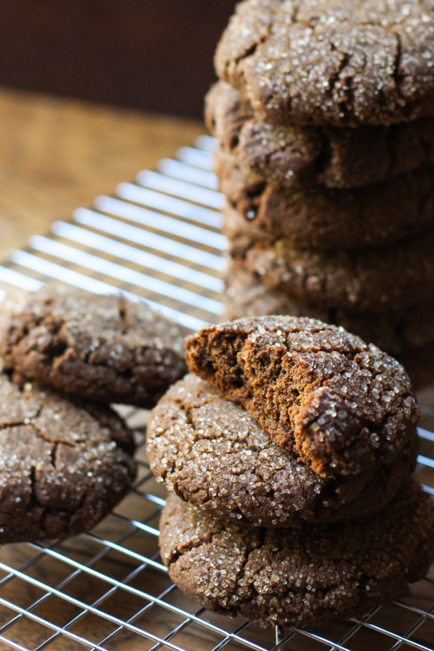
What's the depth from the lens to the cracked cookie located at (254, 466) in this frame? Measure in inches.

11.8 in

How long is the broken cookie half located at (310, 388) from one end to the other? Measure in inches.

2.4 in

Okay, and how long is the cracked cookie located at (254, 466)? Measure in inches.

2.5 in

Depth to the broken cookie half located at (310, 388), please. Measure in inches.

11.7 in

